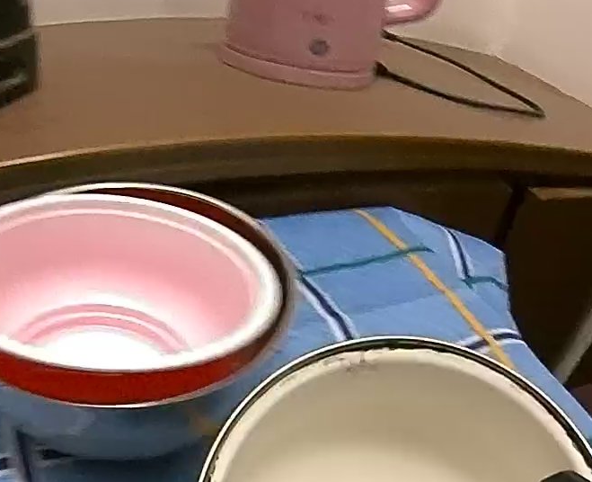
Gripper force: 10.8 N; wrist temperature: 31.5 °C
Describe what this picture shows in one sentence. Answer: Nested bowls and a cream pot or basin with a dark rim sit on a blue patterned cloth, in front of a brown countertop with a pink kettle on it.
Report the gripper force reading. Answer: 10.8 N
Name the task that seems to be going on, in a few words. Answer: Possibly handling or stacking bowls
Has the point seen at x=113, y=111 got more than 70 centimeters of space between it and the camera? Answer: no
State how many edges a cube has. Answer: A cube has 12 edges.
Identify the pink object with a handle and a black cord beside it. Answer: It appears to be an electric kettle.
